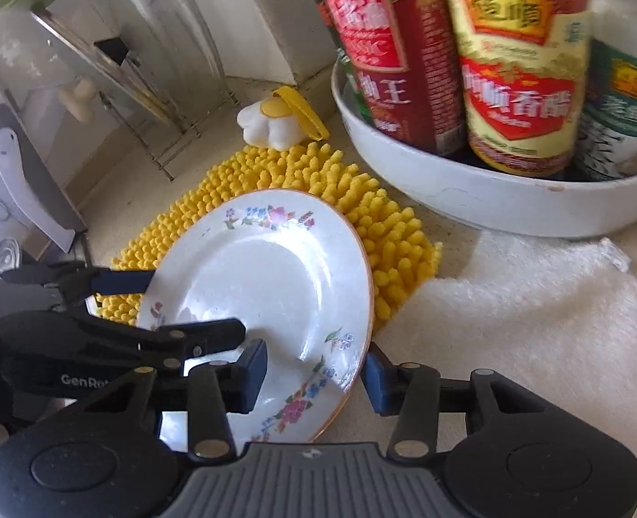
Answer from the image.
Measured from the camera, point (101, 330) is 12.6cm away.
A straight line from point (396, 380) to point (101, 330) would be 12.3cm long.
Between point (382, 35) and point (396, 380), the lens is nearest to point (396, 380).
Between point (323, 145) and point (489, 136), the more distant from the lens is point (323, 145).
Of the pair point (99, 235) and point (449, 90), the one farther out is point (99, 235).
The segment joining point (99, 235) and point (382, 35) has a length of 40.5cm.
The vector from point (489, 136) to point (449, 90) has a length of 3.1cm.
